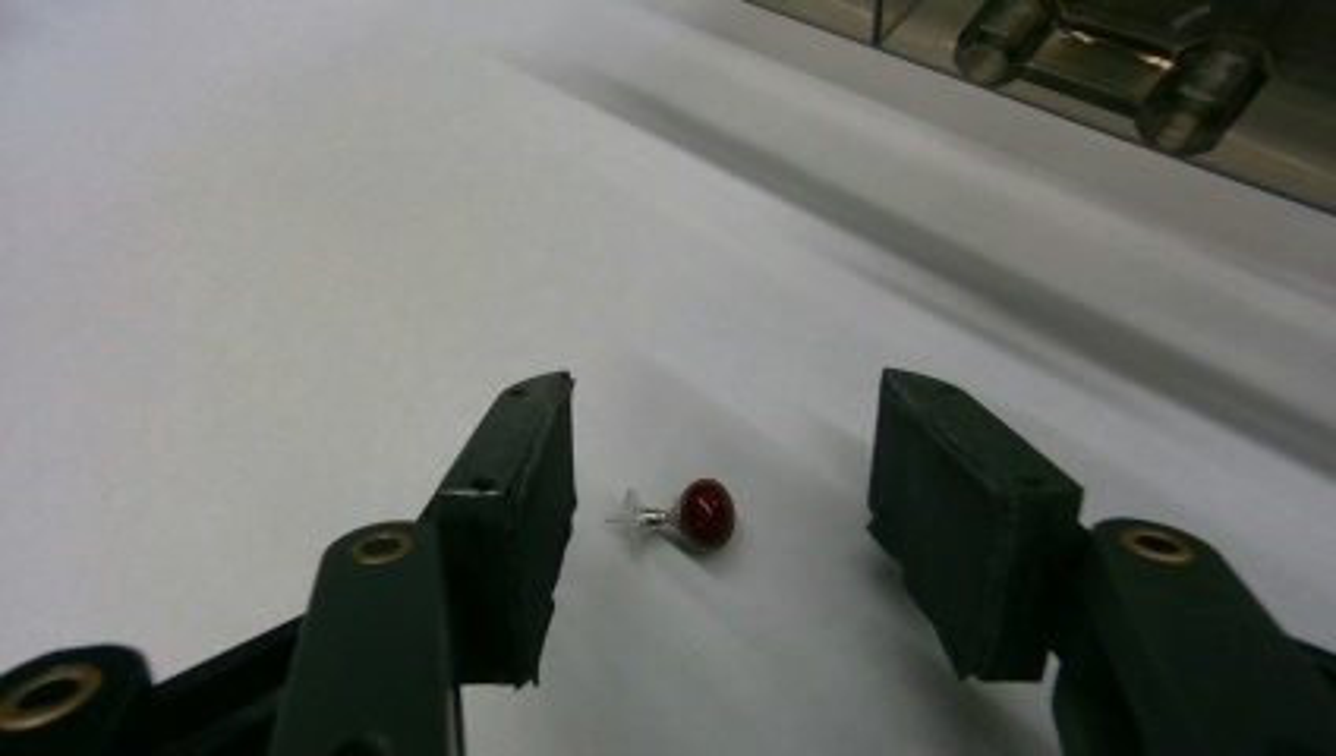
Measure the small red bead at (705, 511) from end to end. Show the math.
Real size: about 1.1 cm
Edge pixels: (705, 480), (705, 549)
Apparent size = 549 - 480 = 69 px
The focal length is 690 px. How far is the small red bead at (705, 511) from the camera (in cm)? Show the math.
Distance from the camera = focal length * real size / apparent size = 690 * 1.1 / 69 = 11.0 cm
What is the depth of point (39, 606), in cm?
12.7
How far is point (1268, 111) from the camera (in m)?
0.08
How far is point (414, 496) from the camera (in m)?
0.12
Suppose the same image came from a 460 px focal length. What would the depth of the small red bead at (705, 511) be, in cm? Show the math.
Distance from the camera = focal length * real size / apparent size = 460 * 1.1 / 69 = 7.3 cm
